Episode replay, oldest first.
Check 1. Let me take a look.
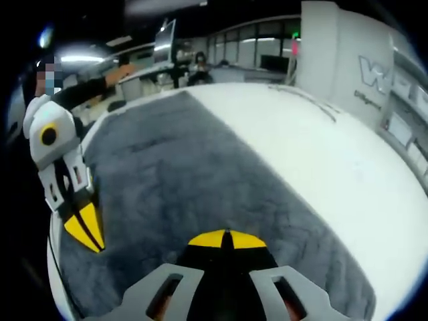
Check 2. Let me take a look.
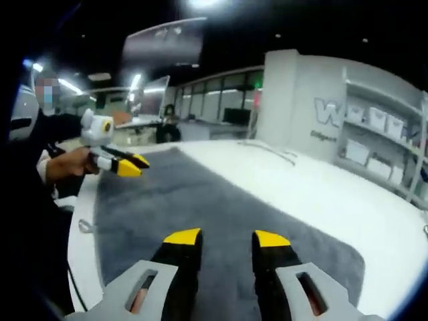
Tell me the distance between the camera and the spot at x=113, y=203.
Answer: 21.5 cm
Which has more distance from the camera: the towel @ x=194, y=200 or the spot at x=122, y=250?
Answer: The towel @ x=194, y=200
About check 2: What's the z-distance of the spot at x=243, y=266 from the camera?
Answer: 15.0 cm
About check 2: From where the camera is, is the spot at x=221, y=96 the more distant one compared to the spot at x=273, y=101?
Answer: Yes
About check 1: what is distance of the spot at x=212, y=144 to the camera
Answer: 22.5 cm
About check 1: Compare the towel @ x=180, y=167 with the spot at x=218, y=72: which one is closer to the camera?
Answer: The towel @ x=180, y=167
